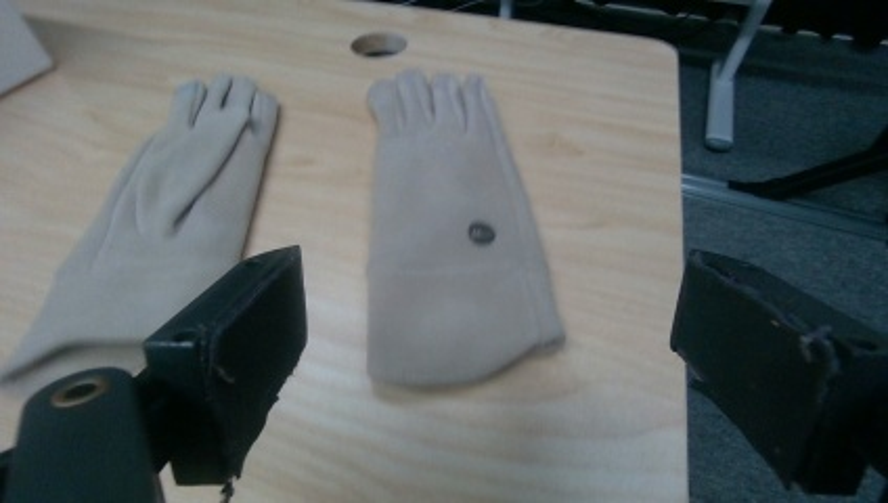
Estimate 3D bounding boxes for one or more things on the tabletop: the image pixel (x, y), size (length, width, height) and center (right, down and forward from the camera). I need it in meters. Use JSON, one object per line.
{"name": "beige glove", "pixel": [459, 283], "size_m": [0.225, 0.086, 0.019], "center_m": [0.002, -0.036, 0.260]}

